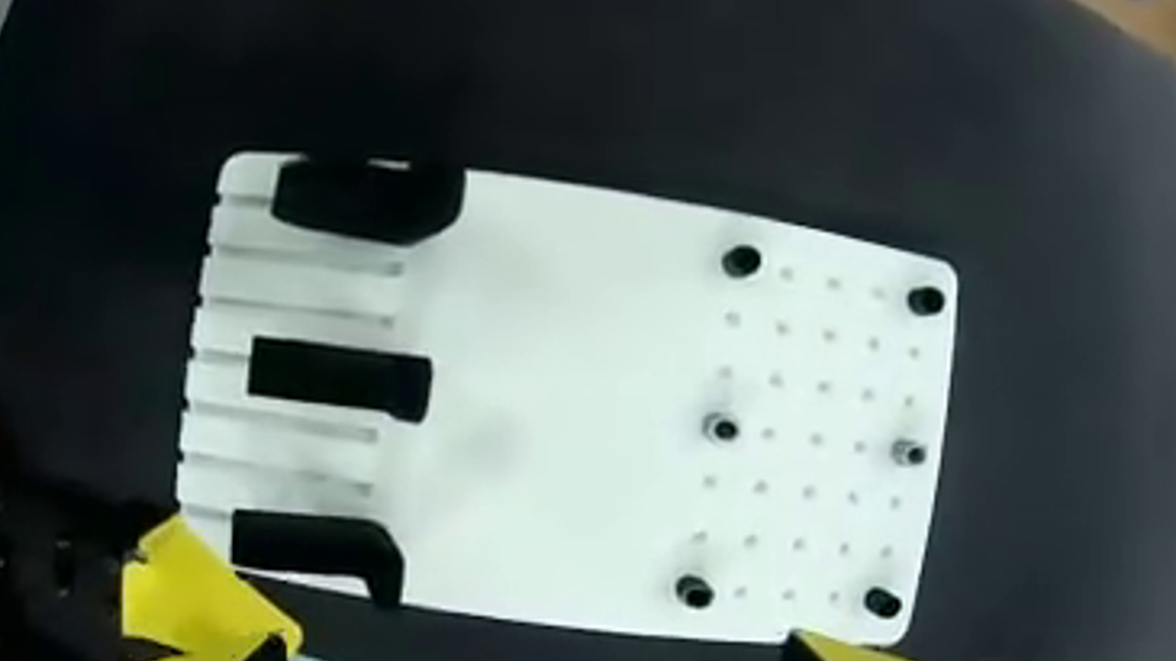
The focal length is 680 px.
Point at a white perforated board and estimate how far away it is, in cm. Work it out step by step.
Pixel: (565, 488)
Endpoints: (533, 620), (599, 193)
Size in the image = √((599 − 533)² + (620 − 193)²) = 432 px
Physical size ≈ 15.7 cm
Depth = focal length × physical size / size in the image = 680 × 15.7 / 432 = 24.7 cm
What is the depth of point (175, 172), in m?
0.237
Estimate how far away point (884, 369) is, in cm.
24.3
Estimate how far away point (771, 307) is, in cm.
24.1
